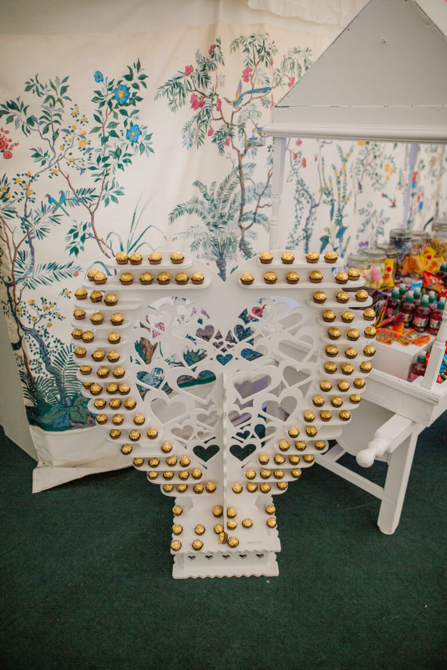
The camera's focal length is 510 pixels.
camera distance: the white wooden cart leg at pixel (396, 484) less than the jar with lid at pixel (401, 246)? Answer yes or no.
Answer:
yes
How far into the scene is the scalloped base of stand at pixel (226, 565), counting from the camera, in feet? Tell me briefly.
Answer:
The camera is 4.9 feet from the scalloped base of stand at pixel (226, 565).
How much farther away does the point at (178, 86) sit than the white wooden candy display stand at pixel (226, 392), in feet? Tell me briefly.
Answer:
The point at (178, 86) sits 0.7 feet further back.
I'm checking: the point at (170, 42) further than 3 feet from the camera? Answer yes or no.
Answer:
yes
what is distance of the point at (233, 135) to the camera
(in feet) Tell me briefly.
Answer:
Maybe 5.5 feet.
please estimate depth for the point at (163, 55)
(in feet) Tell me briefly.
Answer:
Looks like 4.9 feet.
